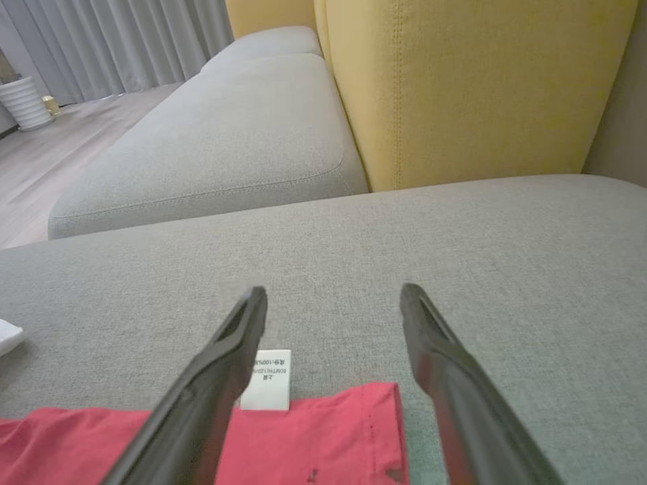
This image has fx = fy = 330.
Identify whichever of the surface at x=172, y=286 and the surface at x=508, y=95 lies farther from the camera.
The surface at x=508, y=95

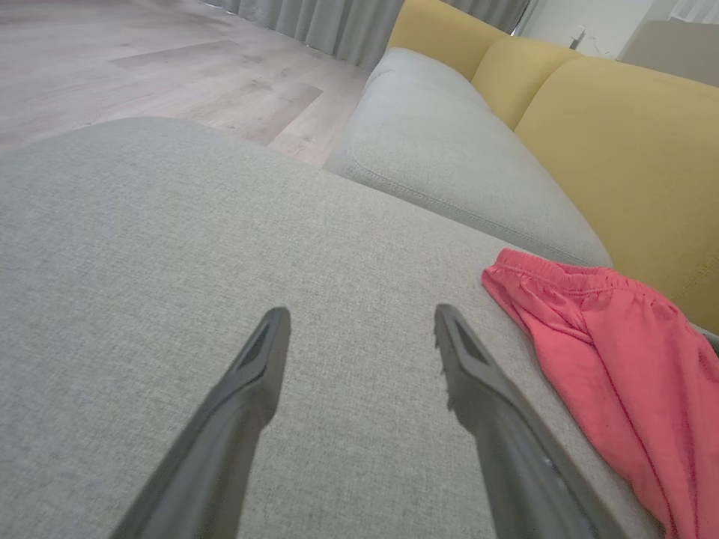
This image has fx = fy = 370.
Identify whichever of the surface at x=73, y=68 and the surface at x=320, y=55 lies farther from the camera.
The surface at x=320, y=55

